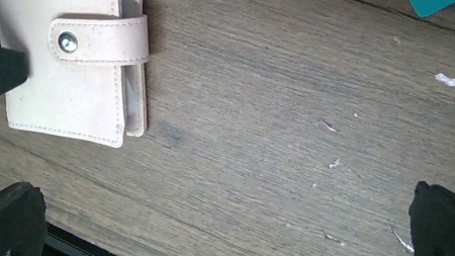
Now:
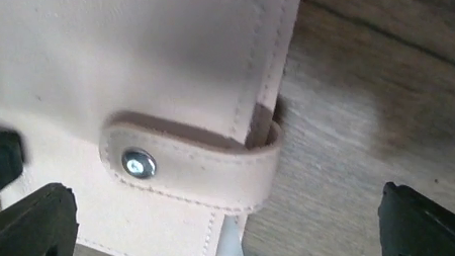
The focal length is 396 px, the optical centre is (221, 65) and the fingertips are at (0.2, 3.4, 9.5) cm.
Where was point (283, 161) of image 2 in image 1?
[178, 50]
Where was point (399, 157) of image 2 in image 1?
[244, 35]
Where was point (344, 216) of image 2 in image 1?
[223, 86]
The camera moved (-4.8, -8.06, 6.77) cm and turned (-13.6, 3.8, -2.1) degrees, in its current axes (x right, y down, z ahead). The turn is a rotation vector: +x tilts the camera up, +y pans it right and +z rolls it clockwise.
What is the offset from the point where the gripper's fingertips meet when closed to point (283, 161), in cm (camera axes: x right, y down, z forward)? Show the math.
Same point in image 1: (178, 50)
Lens distortion: small
Without the rotation = (178, 50) rotated by (13.6, -3.8, 2.1) degrees = (151, -50)
Disparity in y = -50 - 161 = -211 px
Pixels from centre = -50 - 65 = -115 px
Depth = (focal length × move down - pixels from centre × move ahead) / disparity = (396 × (-8.06) - (-115) × 6.77) / (-211) = (-3191.76 - (-778.55)) / (-211) = -2413.21 / (-211) = 11.4 cm
Right of the camera = (x - centre x) × depth / focal length = (283 - 221) × 11.4 / 396 = 1.8 cm
Down from the camera = (y - centre y) × depth / focal length = (161 - 65) × 11.4 / 396 = 2.8 cm
Offset = (right, down, depth) - fingertips = (1.8, 2.8, 11.4) - (0.2, 3.4, 9.5) = (1.6, -0.6, 1.9) cm
Would closing now pinch that exact spot? no
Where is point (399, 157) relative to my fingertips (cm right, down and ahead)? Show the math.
Same point in image 1: (244, 35)
Lens distortion: small
Without the rotation = (244, 35) rotated by (13.6, -3.8, 2.1) degrees = (221, -63)
Disparity in y = -63 - 157 = -220 px
Pixels from centre = -63 - 65 = -128 px
Depth = (focal length × move down - pixels from centre × move ahead) / disparity = (396 × (-8.06) - (-128) × 6.77) / (-220) = (-3191.76 - (-866.56)) / (-220) = -2325.2 / (-220) = 10.6 cm
Right of the camera = (x - centre x) × depth / focal length = (399 - 221) × 10.6 / 396 = 4.8 cm
Down from the camera = (y - centre y) × depth / focal length = (157 - 65) × 10.6 / 396 = 2.5 cm
Offset = (right, down, depth) - fingertips = (4.8, 2.5, 10.6) - (0.2, 3.4, 9.5) = (4.6, -0.9, 1.1) cm
Would closing now pinch that exact spot? maybe
